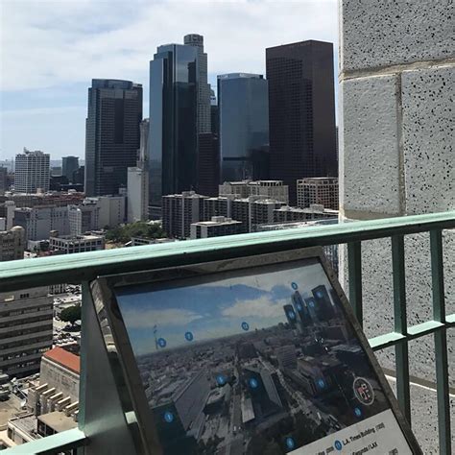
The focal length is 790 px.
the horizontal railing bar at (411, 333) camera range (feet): 8.9
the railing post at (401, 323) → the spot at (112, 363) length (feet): 3.2
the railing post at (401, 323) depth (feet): 8.9
